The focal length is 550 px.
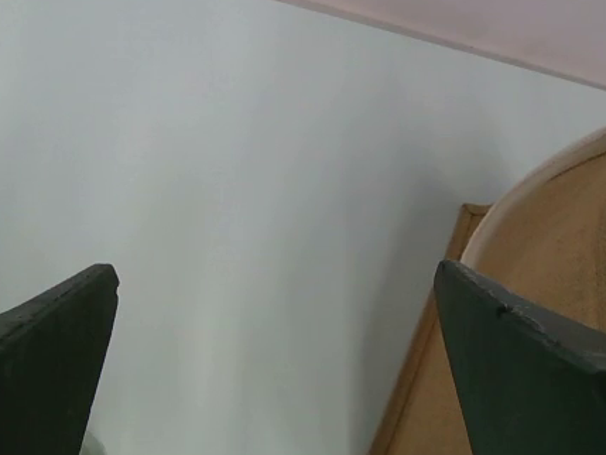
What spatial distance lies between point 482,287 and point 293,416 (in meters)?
0.352

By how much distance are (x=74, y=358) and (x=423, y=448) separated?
327 millimetres

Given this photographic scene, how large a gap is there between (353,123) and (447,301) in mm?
461

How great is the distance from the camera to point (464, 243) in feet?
1.837

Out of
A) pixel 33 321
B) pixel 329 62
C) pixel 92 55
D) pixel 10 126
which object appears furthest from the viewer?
pixel 329 62

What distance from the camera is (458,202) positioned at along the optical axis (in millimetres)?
596

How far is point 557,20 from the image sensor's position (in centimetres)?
69.4

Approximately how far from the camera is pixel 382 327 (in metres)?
0.502

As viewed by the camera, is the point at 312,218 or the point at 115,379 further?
the point at 312,218

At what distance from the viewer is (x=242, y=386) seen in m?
0.436

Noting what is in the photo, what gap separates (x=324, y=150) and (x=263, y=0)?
195 mm

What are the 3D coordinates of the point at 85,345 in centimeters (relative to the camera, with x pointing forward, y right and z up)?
(12.7, -5.1, -2.7)

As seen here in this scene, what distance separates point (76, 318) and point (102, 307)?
0.017 metres

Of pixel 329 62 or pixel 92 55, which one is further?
pixel 329 62

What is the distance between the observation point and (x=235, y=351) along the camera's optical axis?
444 mm

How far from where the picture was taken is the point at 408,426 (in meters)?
0.428

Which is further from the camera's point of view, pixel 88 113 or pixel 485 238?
pixel 88 113

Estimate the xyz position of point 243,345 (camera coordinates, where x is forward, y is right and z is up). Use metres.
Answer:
(0.449, -0.048, -0.095)

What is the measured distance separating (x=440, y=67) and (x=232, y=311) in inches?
16.10

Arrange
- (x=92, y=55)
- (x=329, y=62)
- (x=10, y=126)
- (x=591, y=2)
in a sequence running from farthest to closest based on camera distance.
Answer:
(x=591, y=2) > (x=329, y=62) > (x=92, y=55) > (x=10, y=126)

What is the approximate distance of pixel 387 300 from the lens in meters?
0.516

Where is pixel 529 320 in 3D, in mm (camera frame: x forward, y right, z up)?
(102, 41, -17)

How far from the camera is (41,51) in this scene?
1.579 ft
